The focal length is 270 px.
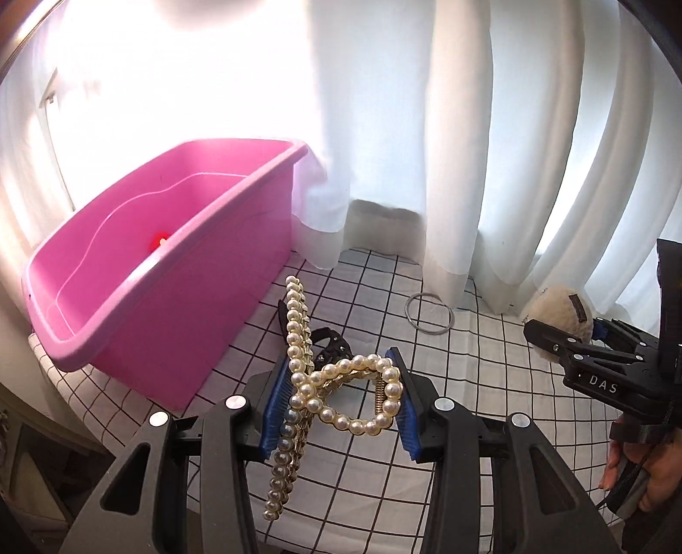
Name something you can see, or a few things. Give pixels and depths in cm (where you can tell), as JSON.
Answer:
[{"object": "checked cloth", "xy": [491, 386], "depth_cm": 28.2}, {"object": "white curtains", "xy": [470, 149], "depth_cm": 21.1}, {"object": "thin silver bangle", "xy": [429, 313]}, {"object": "pink bin", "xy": [168, 308], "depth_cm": 18.1}]

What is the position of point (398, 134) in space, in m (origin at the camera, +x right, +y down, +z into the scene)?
(0.078, -0.195, 0.320)

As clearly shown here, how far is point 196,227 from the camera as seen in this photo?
171 mm

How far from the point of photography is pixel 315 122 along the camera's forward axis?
0.874 ft

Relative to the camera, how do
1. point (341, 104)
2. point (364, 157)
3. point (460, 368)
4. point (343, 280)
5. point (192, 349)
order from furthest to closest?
point (343, 280), point (364, 157), point (460, 368), point (341, 104), point (192, 349)

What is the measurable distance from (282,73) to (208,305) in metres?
0.296

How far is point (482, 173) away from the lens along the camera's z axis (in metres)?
0.226

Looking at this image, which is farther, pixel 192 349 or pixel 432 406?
pixel 192 349

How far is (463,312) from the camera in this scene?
0.364 metres

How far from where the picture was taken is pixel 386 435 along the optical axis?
243 mm

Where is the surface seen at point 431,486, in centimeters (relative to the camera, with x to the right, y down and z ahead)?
(9.5, 21.6, 20.0)

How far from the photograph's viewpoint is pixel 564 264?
269 millimetres

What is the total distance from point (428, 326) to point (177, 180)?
0.459 meters

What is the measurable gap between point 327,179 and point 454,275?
20.4 cm

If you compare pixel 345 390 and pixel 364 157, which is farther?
pixel 364 157

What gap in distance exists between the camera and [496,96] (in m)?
0.234

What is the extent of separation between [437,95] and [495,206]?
177 mm

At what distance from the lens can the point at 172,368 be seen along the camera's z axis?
204 mm
